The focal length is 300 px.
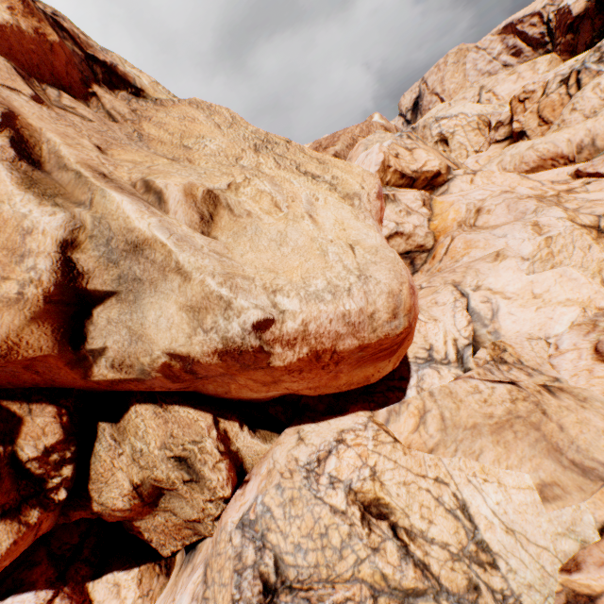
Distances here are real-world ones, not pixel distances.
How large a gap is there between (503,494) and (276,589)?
535cm

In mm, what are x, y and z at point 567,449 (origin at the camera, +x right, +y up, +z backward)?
(6106, -3395, -6941)

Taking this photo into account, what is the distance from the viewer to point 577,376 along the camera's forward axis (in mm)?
7934

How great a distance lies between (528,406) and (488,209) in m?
8.68

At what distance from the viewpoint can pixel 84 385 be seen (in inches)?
270

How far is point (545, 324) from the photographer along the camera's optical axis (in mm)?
9406

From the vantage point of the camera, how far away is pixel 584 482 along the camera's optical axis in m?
6.64

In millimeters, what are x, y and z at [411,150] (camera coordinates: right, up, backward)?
(6479, 8926, -17797)

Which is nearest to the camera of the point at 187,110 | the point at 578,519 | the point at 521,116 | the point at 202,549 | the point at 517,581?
the point at 517,581

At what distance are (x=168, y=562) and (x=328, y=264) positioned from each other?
12184mm

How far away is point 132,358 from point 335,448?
4.92 meters

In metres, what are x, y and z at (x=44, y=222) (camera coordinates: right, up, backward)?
(-4.54, 1.41, -5.33)

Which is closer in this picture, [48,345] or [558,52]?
[48,345]

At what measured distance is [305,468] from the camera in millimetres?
6809

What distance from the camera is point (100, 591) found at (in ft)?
31.3

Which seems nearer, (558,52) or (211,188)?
(211,188)

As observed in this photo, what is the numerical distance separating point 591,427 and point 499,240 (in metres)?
6.80

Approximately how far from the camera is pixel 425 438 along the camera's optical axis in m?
7.62

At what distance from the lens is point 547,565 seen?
618 centimetres

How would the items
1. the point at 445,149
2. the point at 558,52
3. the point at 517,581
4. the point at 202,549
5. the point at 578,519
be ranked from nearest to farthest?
the point at 517,581 < the point at 578,519 < the point at 202,549 < the point at 445,149 < the point at 558,52

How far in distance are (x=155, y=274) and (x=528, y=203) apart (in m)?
13.5

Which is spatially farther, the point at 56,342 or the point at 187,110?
the point at 187,110

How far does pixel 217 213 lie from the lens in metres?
6.85
